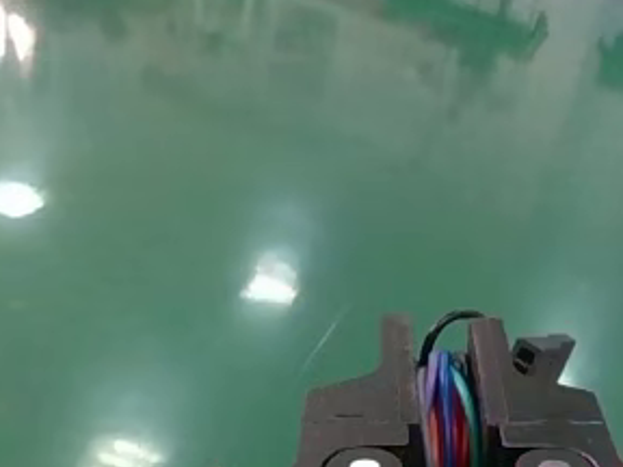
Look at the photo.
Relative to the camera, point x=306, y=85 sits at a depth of 337.1 cm.
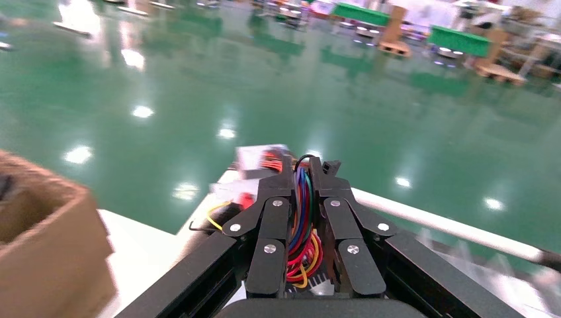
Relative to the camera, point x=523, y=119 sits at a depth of 396.6 cm.
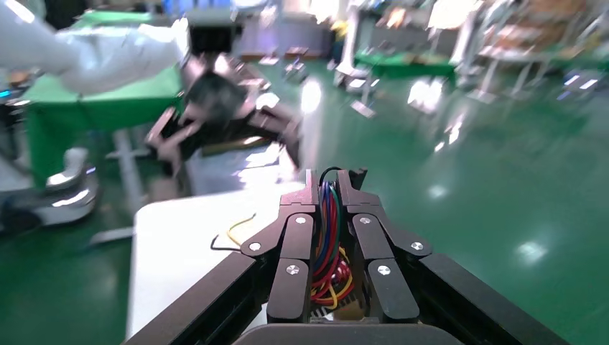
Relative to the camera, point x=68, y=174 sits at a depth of 153.8 cm.
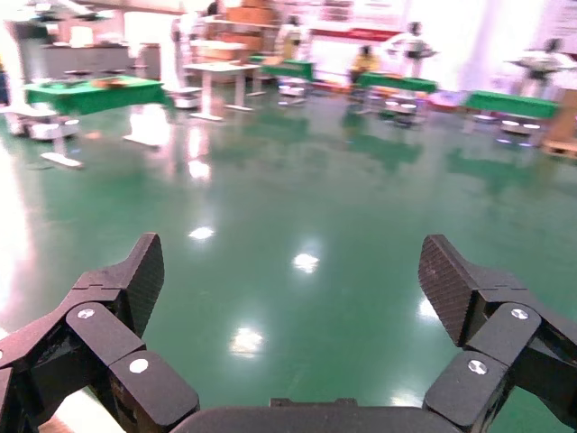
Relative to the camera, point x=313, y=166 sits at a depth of 363.8 cm.
